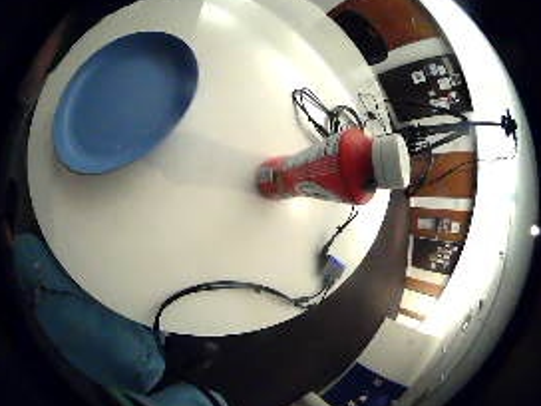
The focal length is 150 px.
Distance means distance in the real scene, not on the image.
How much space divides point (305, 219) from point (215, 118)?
0.232m

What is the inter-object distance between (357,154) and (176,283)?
26.0 centimetres

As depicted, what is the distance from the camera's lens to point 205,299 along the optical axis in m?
0.197

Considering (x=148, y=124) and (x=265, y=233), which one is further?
(x=265, y=233)

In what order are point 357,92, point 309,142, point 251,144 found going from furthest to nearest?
point 357,92
point 309,142
point 251,144

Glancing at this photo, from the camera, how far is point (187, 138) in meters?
0.170

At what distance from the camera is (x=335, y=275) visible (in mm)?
334

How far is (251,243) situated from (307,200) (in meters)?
0.133

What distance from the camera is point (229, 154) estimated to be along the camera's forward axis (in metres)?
0.202

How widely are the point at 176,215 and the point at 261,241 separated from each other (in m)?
0.134

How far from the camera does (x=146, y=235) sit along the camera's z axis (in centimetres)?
15.2

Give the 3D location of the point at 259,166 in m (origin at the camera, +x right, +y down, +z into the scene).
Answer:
(-0.017, -0.057, 0.227)

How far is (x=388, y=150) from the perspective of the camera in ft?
0.274

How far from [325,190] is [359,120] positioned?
36.1 cm

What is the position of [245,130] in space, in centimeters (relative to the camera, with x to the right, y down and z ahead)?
(-3.7, -11.0, 21.1)

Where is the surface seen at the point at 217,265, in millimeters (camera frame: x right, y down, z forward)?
(-77, 93, 204)

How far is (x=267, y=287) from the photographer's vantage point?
0.240 meters

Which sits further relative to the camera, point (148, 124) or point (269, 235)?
point (269, 235)

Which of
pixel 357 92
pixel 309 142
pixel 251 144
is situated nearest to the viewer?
pixel 251 144

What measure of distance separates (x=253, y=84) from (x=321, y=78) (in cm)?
20.7

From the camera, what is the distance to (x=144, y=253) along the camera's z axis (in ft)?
0.494

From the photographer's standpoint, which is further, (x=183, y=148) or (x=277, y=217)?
(x=277, y=217)

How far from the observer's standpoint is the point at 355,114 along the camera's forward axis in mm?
331
